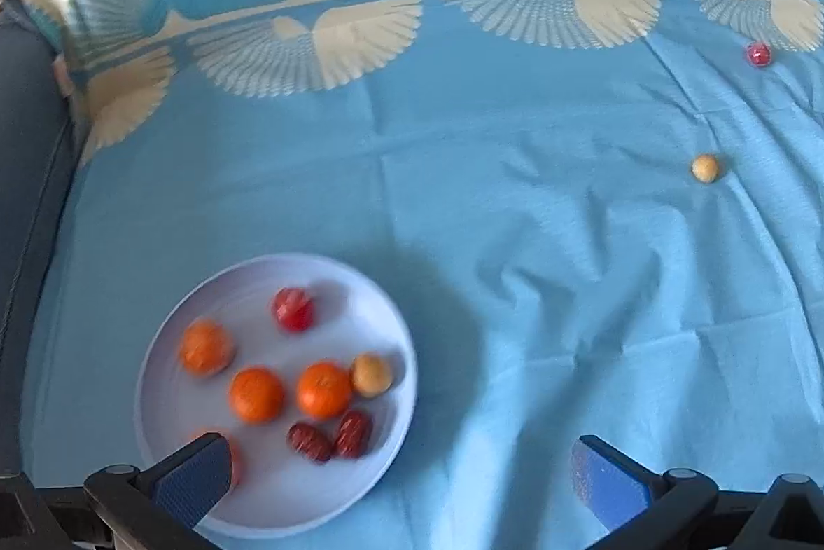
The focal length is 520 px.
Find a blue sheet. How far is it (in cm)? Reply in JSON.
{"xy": [752, 327], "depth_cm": 32.7}
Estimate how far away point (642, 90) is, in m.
0.44
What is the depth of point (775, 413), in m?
0.30
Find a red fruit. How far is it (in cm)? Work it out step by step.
Pixel: (292, 308)
Edges: (292, 288), (292, 331)
Apparent size = 331 - 288 = 43 px
Actual size ≈ 3.0 cm
Depth = focal length · actual size / apparent size = 520 · 3.0 / 43 = 36.3 cm
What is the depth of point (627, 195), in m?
0.39
